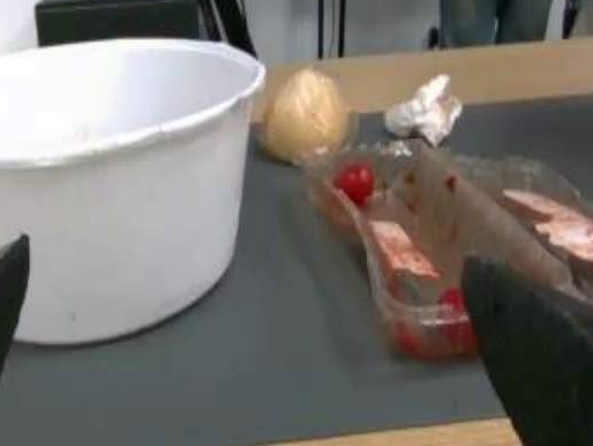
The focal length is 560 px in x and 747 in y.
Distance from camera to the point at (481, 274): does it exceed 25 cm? No.
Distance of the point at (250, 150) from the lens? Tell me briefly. About 52.7 cm from the camera.
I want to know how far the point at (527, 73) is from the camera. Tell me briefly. That's 76.3 cm.
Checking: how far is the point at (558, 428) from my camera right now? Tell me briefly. Roughly 10.2 cm from the viewpoint.
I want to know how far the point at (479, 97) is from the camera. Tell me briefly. That's 67.1 cm.
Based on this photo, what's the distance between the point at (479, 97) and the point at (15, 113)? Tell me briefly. Close to 49.1 cm.
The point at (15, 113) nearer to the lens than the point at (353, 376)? No.
